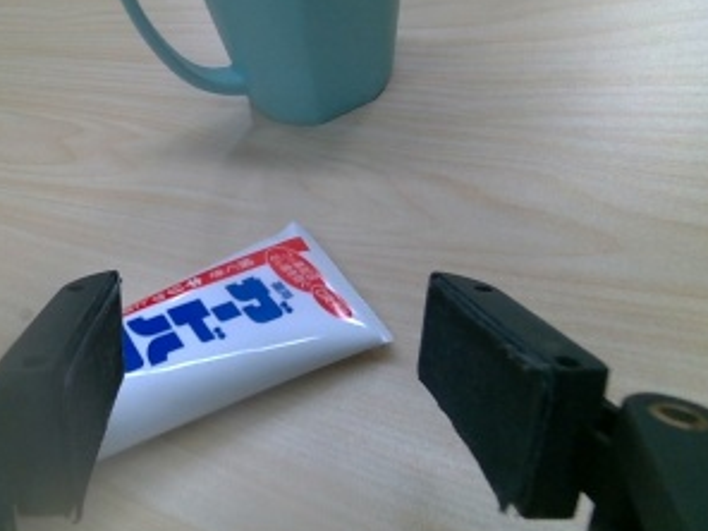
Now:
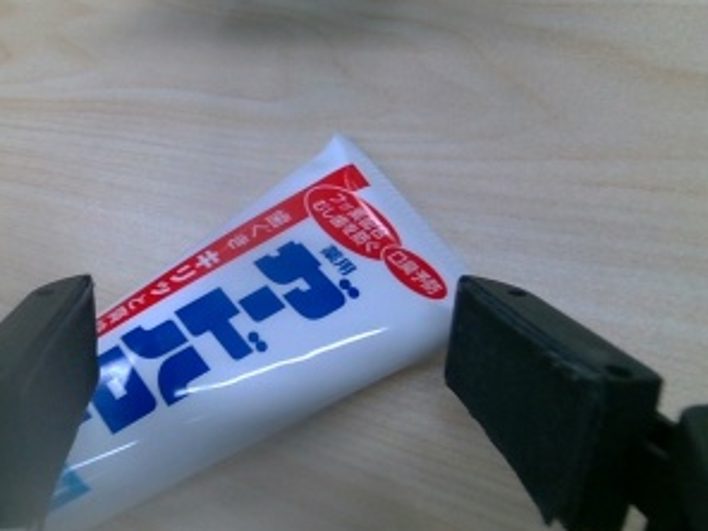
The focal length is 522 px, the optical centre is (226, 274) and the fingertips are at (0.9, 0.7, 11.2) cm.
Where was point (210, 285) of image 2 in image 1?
[193, 297]
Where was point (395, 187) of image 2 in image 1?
[328, 256]
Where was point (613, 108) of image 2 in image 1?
[472, 222]
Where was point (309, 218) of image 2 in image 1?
[266, 264]
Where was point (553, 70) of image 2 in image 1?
[437, 198]
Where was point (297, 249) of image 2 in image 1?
[255, 282]
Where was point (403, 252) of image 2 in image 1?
[325, 289]
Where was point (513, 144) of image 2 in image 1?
[408, 238]
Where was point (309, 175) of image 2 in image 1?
[271, 241]
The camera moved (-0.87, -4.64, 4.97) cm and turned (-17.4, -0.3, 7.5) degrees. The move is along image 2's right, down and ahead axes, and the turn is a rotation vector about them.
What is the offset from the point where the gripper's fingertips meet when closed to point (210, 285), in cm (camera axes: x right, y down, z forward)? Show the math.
Same point in image 1: (193, 297)
Lens distortion: small
Corrected for the turn = (193, 297) rotated by (17.4, 0.3, -7.5) degrees = (187, 140)
Shift in y = 140 - 285 = -145 px
Pixels from centre = 140 - 274 = -134 px
Depth = (focal length * move down - pixels from centre * move ahead) / shift = (522 * (-4.64) - (-134) * 4.97) / (-145) = (-2422.08 - (-665.98)) / (-145) = -1756.1 / (-145) = 12.1 cm
Right of the camera = (x - centre x) * depth / focal length = (210 - 226) * 12.1 / 522 = -0.4 cm
Down from the camera = (y - centre y) * depth / focal length = (285 - 274) * 12.1 / 522 = 0.3 cm
Offset = (right, down, depth) - fingertips = (-0.4, 0.3, 12.1) - (0.9, 0.7, 11.2) = (-1.3, -0.4, 0.9) cm
Between the fingers? maybe
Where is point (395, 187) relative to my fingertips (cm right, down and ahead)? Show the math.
Same point in image 1: (328, 256)
Lens distortion: small
Corrected for the turn = (328, 256) rotated by (17.4, 0.3, -7.5) degrees = (323, 76)
Shift in y = 76 - 187 = -111 px
Pixels from centre = 76 - 274 = -198 px
Depth = (focal length * move down - pixels from centre * move ahead) / shift = (522 * (-4.64) - (-198) * 4.97) / (-111) = (-2422.08 - (-984.06)) / (-111) = -1438.02 / (-111) = 13.0 cm
Right of the camera = (x - centre x) * depth / focal length = (395 - 226) * 13.0 / 522 = 4.2 cm
Down from the camera = (y - centre y) * depth / focal length = (187 - 274) * 13.0 / 522 = -2.2 cm
Offset = (right, down, depth) - fingertips = (4.2, -2.2, 13.0) - (0.9, 0.7, 11.2) = (3.3, -2.9, 1.8) cm
Between the fingers? no
